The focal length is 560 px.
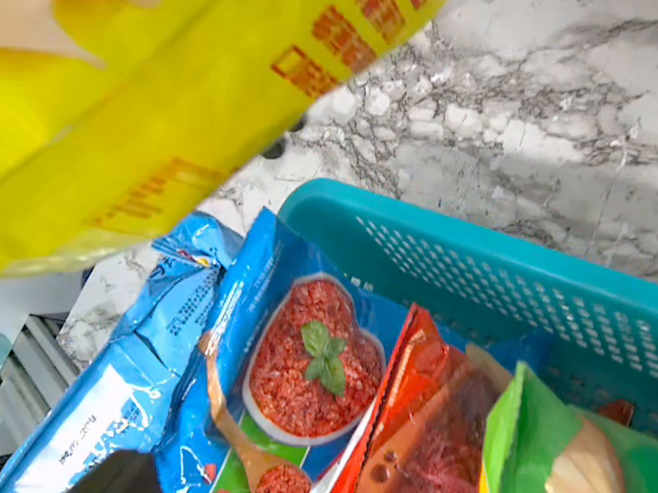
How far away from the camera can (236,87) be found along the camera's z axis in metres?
0.123

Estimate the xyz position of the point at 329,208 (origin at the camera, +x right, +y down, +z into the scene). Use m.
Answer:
(0.002, -0.025, 0.370)

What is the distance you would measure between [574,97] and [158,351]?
0.312 meters

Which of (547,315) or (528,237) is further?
(528,237)

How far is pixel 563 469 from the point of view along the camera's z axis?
0.160 metres

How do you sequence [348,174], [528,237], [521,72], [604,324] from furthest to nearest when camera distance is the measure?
[348,174] → [521,72] → [528,237] → [604,324]

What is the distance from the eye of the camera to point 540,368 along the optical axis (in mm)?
343

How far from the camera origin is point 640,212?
0.338 m

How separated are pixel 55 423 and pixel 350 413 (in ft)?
0.498

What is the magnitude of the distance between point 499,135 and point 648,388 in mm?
193

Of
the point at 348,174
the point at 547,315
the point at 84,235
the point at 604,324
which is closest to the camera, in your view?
the point at 84,235

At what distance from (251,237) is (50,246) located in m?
0.105

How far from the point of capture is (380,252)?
395 mm

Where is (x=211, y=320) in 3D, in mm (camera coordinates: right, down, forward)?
(-45, 26, 241)

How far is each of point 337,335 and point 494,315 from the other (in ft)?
0.512

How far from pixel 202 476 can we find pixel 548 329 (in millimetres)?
208

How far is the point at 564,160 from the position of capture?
377 mm

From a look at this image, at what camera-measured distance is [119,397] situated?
0.297m

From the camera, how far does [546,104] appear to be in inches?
15.54

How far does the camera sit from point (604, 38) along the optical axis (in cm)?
37.9

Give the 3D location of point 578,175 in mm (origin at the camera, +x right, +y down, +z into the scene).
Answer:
(175, -46, 368)

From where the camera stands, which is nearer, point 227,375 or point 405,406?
point 405,406

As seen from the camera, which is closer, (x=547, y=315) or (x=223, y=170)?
(x=223, y=170)
